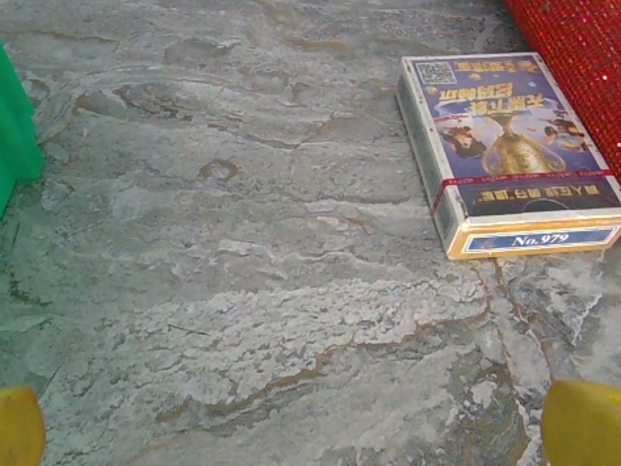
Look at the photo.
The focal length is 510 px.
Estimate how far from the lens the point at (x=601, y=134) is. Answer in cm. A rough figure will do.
Roughly 18 centimetres
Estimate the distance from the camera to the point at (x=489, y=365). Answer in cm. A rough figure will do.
Roughly 16 centimetres
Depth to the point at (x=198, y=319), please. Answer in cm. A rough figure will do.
Roughly 16 centimetres
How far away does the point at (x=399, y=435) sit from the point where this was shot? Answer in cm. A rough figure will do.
Roughly 15 centimetres
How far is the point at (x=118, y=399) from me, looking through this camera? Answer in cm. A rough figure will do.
Roughly 15 centimetres
